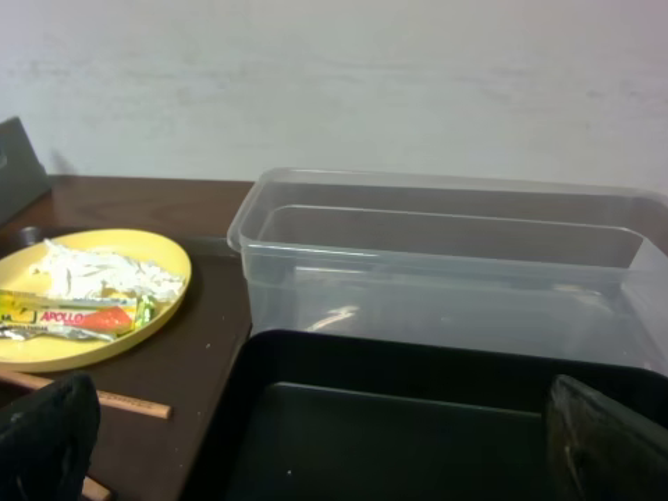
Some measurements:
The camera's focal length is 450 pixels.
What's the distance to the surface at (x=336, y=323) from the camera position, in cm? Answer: 31.1 cm
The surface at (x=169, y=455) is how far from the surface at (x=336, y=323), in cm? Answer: 13.1 cm
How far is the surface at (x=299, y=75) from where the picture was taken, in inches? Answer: 21.5 in
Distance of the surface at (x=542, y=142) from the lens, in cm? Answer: 57.3 cm
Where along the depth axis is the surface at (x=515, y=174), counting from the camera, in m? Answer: 0.596 m
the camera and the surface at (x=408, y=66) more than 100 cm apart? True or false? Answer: false
